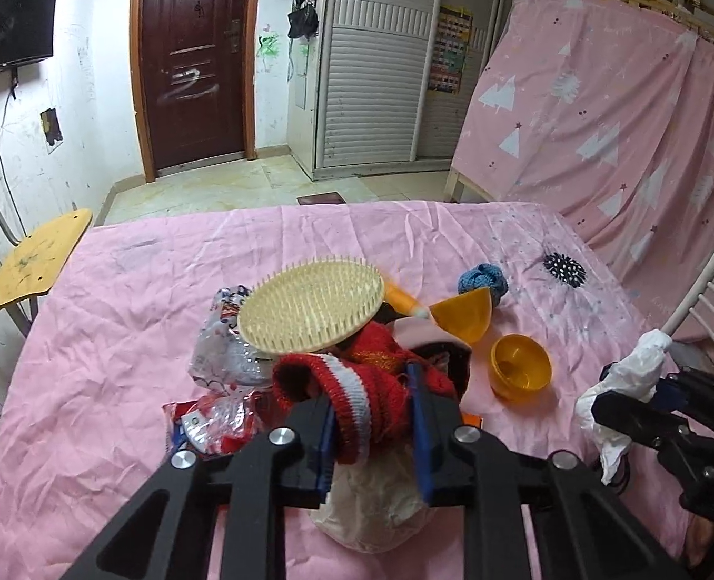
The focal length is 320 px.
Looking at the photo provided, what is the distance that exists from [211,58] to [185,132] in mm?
593

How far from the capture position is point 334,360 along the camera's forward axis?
0.353ft

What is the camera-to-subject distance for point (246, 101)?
1986 mm

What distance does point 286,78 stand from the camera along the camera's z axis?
1989mm

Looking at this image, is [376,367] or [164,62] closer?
[376,367]

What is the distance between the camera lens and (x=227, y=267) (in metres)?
0.238

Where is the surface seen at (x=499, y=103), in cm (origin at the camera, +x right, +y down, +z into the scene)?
(71.9, -96.9, 134.8)

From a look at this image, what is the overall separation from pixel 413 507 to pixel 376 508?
0.013 meters

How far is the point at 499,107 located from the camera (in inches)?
53.15

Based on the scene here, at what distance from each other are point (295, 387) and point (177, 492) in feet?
0.218

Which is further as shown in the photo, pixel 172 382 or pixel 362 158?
pixel 362 158

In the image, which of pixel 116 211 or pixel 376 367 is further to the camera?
pixel 116 211

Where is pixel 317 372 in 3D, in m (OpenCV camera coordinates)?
(-0.013, 0.027, 0.103)

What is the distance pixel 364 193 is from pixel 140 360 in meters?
1.929

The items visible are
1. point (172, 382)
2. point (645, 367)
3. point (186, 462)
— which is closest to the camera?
point (186, 462)

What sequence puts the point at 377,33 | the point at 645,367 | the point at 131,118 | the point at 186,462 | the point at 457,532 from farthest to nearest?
1. the point at 131,118
2. the point at 377,33
3. the point at 457,532
4. the point at 645,367
5. the point at 186,462

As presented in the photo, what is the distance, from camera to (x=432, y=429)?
3.12 inches

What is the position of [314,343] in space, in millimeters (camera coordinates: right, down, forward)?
(-18, 22, 131)

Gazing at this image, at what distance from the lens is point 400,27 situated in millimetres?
1495

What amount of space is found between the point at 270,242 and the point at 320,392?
0.615 feet

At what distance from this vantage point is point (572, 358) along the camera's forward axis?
0.196 metres

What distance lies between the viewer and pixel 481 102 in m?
1.438

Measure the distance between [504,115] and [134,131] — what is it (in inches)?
94.92
